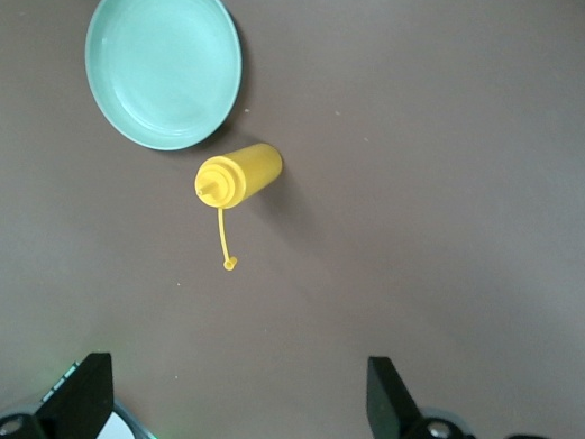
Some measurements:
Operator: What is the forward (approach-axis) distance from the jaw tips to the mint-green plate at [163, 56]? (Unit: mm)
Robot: Roughly 378mm ahead of the tips.
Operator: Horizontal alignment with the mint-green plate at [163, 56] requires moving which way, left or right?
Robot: From what I can see, left.
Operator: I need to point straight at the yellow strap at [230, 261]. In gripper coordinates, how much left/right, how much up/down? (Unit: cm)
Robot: Shift 4cm left and 5cm down.
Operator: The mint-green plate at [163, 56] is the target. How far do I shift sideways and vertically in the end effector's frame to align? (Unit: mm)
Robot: Move 115mm left and 197mm up.
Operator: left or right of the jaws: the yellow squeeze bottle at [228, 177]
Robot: The yellow squeeze bottle at [228, 177]? left.
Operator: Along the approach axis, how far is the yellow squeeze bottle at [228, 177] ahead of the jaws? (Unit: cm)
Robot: Still 22cm.
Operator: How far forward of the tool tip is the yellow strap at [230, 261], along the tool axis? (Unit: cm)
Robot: Approximately 36cm.
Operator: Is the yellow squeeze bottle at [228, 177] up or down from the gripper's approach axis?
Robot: Move up.
